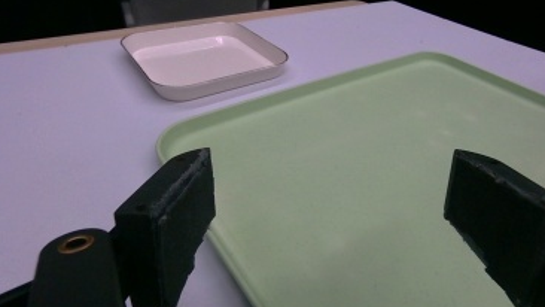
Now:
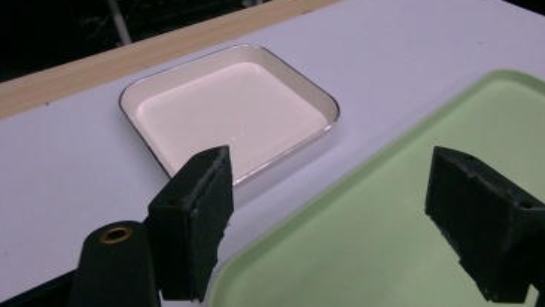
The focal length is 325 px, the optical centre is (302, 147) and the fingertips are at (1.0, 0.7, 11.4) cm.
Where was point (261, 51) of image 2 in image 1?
[237, 27]
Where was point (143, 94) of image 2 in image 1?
[141, 43]
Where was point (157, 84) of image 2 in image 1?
[152, 38]
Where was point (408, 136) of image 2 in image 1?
[338, 77]
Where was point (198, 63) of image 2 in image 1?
[187, 28]
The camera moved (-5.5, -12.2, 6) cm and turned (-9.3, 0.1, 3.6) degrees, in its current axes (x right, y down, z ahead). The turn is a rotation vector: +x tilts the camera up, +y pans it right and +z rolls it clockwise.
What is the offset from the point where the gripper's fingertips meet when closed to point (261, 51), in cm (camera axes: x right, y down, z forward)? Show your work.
In image 1: (237, 27)
Lens distortion: small
With the camera's turn undone = (237, 27) rotated by (9.3, -0.1, -3.6) degrees = (222, -33)
Parallax in y = -33 − 51 = -84 px
Pixels from centre = -33 − 147 = -180 px
Depth = (focal length × move down − pixels from centre × move ahead) / parallax = (325 × (-12.2) − (-180) × 6) / (-84) = (-3965 − (-1080)) / (-84) = -2885 / (-84) = 34.3 cm
Right of the camera = (x − centre x) × depth / focal length = (261 − 302) × 34.3 / 325 = -4.3 cm
Down from the camera = (y − centre y) × depth / focal length = (51 − 147) × 34.3 / 325 = -10.1 cm
Offset = (right, down, depth) − fingertips = (-4.3, -10.1, 34.3) − (1.0, 0.7, 11.4) = (-5.3, -10.8, 22.9) cm
If I closed now, would that point be between the fingertips? no
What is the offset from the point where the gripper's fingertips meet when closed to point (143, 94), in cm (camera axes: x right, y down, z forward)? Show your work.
In image 1: (141, 43)
Lens distortion: small
With the camera's turn undone = (141, 43) rotated by (9.3, -0.1, -3.6) degrees = (121, -8)
Parallax in y = -8 − 94 = -102 px
Pixels from centre = -8 − 147 = -155 px
Depth = (focal length × move down − pixels from centre × move ahead) / parallax = (325 × (-12.2) − (-155) × 6) / (-102) = (-3965 − (-930)) / (-102) = -3035 / (-102) = 29.8 cm
Right of the camera = (x − centre x) × depth / focal length = (143 − 302) × 29.8 / 325 = -14.6 cm
Down from the camera = (y − centre y) × depth / focal length = (94 − 147) × 29.8 / 325 = -4.9 cm
Offset = (right, down, depth) − fingertips = (-14.6, -4.9, 29.8) − (1.0, 0.7, 11.4) = (-15.6, -5.6, 18.4) cm
If I closed now, would that point be between the fingertips? no
